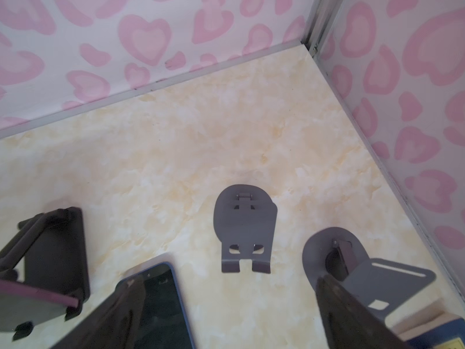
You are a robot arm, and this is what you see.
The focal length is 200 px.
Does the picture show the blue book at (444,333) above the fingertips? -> no
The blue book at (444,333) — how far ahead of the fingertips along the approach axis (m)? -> 0.052
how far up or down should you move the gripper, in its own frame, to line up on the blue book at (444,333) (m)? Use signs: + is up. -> -0.150
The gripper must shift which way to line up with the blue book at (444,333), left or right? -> right
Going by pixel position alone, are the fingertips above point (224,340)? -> yes
